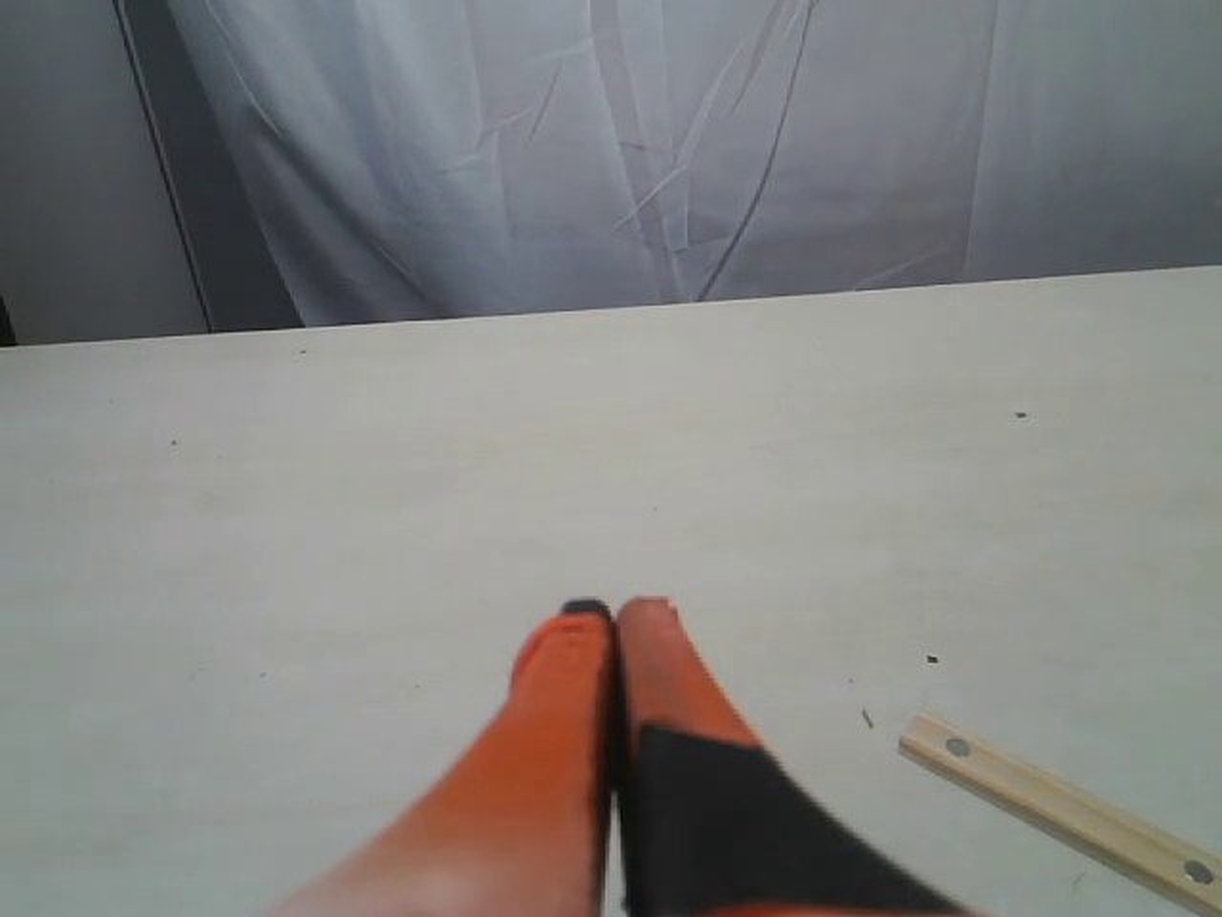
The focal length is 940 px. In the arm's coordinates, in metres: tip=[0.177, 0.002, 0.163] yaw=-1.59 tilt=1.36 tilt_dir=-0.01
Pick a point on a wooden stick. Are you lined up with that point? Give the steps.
Wooden stick: at (1110, 839)
Where the gripper would land if it went straight down: below the image
Gap right in the image ~ 0.154 m
Gap up in the image ~ 0.101 m
Image right, in the arm's axes = (cos(yaw), sin(yaw)) = (cos(-1.59), sin(-1.59)) = (-0.019, -1.000)
Image up, in the arm's axes = (-sin(yaw), cos(yaw)) = (1.000, -0.019)
Move = gap right * image right + gap up * image up = 0.154 * (-0.019, -1.000) + 0.101 * (1.000, -0.019) = (0.098, -0.156) m
New position = tip + move = (0.177, 0.002) + (0.098, -0.156) = (0.275, -0.154) m
Distance to move = sqrt(0.098**2 + (-0.156)**2) = 0.184 m
Lined up (within 0.02 m)? 0.184 >= 0.02, so no
